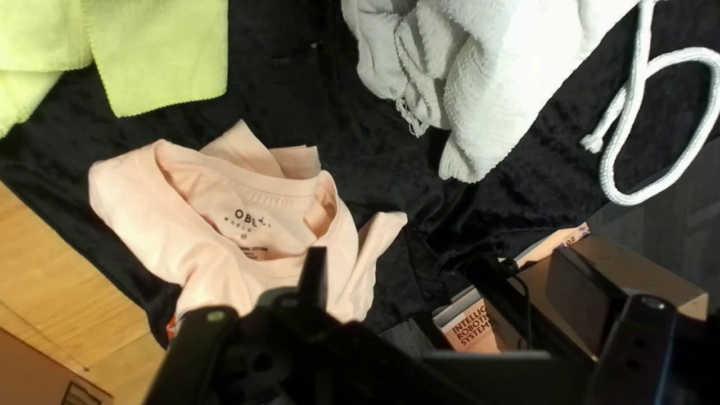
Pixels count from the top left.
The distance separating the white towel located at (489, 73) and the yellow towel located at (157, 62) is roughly 9.0 inches.
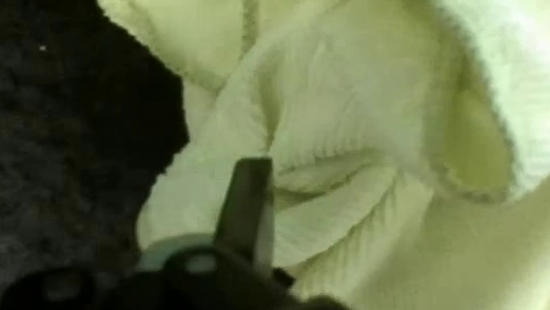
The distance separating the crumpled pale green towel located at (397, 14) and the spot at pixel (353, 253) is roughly 2.3 inches.
